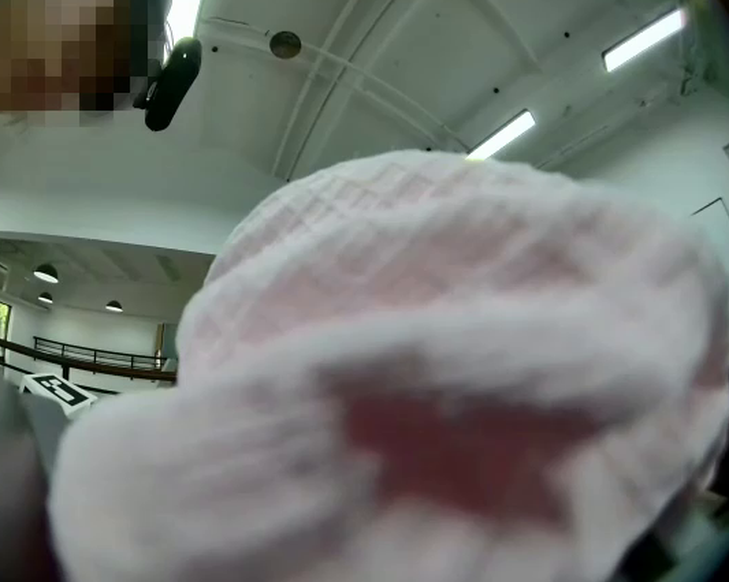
distance from camera to pixel (156,294) = 4.88 metres.
distance from pixel (242,181) to pixel (479,145) = 2.44 metres.
pixel (479,145) depth from viewpoint = 1.50 metres.
